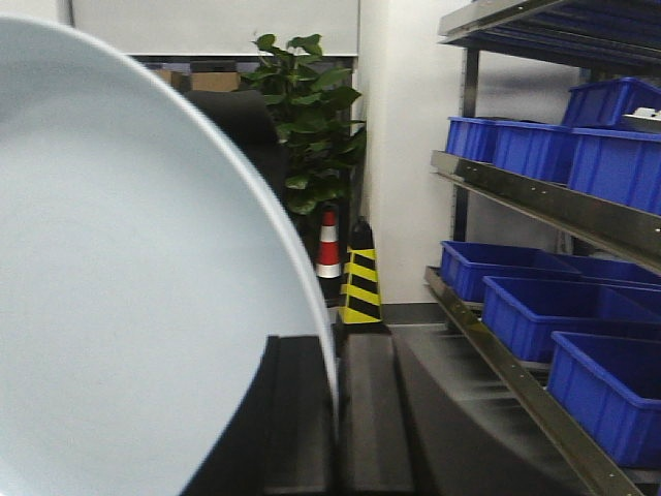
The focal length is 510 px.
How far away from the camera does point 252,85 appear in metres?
2.90

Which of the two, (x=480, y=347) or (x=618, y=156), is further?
(x=480, y=347)

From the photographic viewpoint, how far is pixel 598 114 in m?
2.01

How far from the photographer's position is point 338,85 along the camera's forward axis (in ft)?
9.61

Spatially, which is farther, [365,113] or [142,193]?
[365,113]

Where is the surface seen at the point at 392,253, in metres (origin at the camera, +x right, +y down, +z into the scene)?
(0.301, 0.113, 2.497)

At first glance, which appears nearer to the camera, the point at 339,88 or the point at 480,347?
the point at 480,347

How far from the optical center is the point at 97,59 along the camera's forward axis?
12.0 centimetres

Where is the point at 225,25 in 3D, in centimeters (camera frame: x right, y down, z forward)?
(-63.9, -123.8, 308.0)

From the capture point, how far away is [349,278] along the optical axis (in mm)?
2282

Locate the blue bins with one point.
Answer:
[563,311]

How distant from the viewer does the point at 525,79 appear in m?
2.34

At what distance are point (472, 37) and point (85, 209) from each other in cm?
214.1

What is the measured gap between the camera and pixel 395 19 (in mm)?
2250

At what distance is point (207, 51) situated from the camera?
3113 millimetres

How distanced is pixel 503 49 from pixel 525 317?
115.4 cm

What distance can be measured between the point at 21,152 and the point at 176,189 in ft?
0.16

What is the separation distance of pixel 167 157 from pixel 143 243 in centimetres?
2.5
